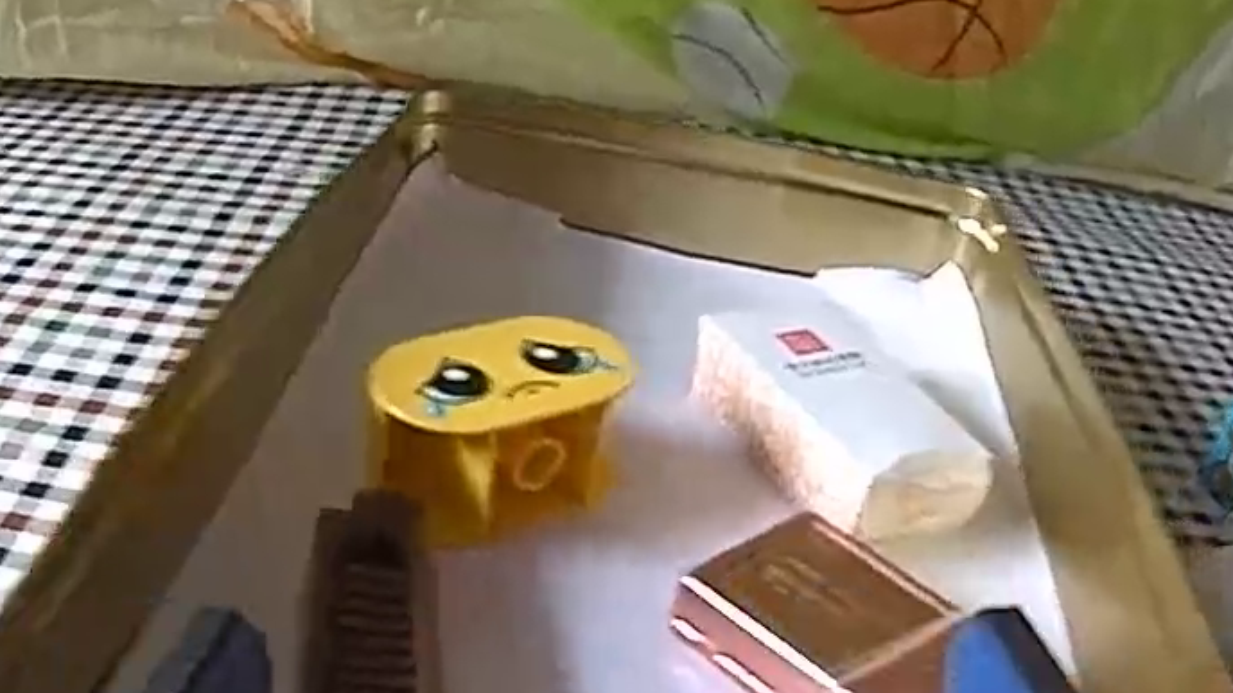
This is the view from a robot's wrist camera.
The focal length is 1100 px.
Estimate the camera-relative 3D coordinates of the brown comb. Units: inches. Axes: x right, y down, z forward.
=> (-1.5, 2.3, 6.9)
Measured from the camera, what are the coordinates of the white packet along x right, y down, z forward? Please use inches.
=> (2.2, 0.8, 10.0)
